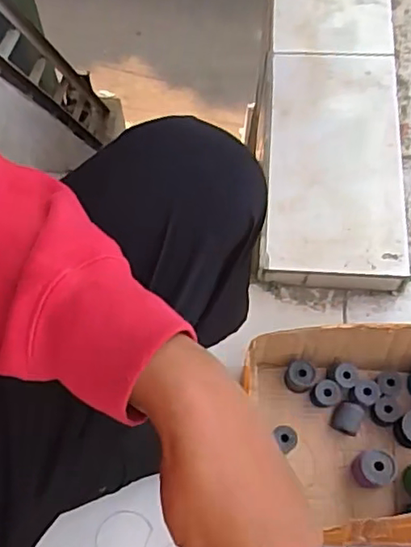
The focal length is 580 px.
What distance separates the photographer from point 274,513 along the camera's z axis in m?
0.282

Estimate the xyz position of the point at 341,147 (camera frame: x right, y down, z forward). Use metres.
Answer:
(0.205, -0.190, 0.894)

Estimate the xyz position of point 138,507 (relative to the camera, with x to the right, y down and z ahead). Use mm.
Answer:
(-87, 303, 727)

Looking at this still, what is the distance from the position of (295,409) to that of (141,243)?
0.475 metres

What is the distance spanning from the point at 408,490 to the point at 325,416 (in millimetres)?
135

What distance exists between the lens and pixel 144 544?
70.8 centimetres

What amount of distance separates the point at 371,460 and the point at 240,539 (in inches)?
19.17

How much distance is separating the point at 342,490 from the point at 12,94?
148.2cm

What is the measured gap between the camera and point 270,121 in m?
0.924

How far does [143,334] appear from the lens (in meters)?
0.288

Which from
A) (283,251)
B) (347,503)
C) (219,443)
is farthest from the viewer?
(283,251)

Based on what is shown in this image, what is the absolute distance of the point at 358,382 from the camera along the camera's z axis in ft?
2.516

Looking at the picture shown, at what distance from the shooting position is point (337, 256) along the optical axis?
2.737 feet

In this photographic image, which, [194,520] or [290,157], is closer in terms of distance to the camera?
[194,520]

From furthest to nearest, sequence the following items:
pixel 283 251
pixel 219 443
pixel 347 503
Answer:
pixel 283 251 → pixel 347 503 → pixel 219 443

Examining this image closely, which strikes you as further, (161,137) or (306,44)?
(306,44)

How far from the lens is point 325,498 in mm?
725

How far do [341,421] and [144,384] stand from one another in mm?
535

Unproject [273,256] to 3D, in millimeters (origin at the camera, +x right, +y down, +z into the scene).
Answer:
(97, -23, 837)

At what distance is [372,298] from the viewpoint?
0.862m

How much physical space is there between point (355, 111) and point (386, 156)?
0.108 m

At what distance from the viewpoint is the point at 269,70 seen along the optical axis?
0.988 m

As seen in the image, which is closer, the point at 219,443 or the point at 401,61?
the point at 219,443
